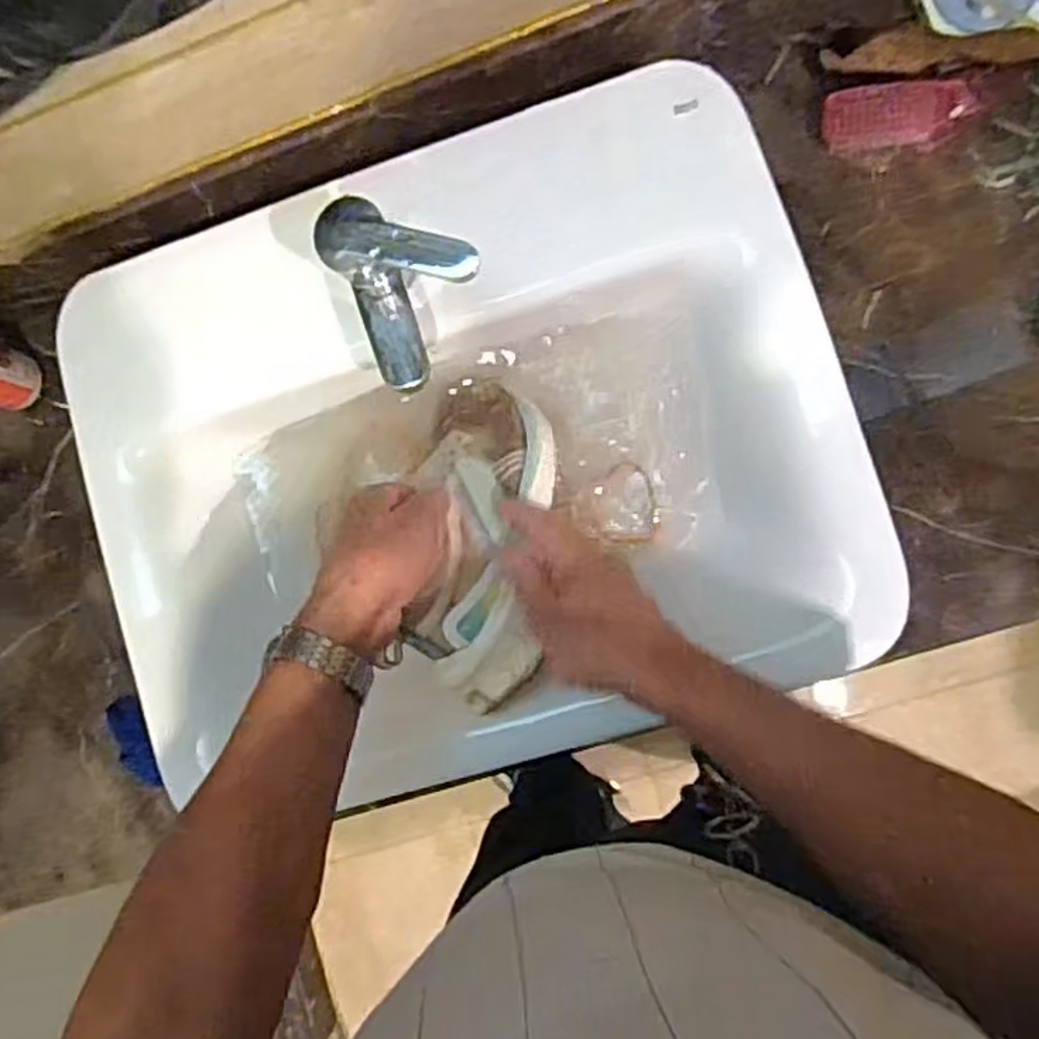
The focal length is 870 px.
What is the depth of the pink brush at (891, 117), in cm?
66.7
